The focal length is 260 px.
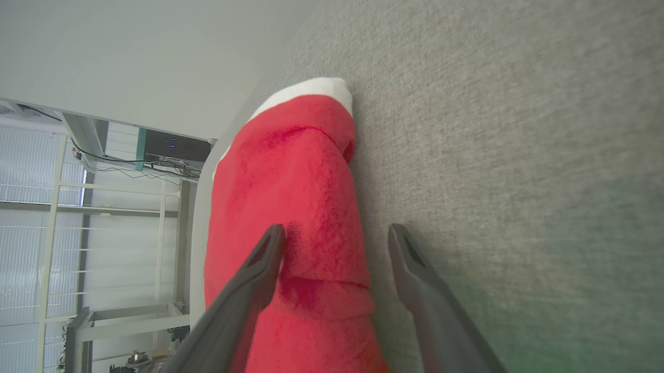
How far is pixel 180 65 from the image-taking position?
2.236 feet

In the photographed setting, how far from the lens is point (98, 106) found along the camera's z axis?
0.835m

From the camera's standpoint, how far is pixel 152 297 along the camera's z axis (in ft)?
7.890

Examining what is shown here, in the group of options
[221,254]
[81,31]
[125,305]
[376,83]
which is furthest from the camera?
[125,305]

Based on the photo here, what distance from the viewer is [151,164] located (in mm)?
1874

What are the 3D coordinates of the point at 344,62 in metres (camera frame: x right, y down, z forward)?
(0.008, -0.091, 0.158)

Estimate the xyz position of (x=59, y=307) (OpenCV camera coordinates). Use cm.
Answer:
(-224.4, 82.1, 198.5)

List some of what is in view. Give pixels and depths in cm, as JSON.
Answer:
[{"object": "garment", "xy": [291, 197], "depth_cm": 11.0}]

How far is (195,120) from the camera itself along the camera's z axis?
3.178ft

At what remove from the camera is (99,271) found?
218.7 cm

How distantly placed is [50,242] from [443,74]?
10.023ft

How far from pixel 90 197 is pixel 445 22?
3.056 metres

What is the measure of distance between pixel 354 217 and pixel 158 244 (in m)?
2.960

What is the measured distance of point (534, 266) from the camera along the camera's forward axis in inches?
2.74

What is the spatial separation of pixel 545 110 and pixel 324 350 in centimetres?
10.3

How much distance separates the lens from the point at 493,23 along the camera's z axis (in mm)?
87

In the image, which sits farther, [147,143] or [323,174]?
[147,143]

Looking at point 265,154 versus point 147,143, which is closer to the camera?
point 265,154
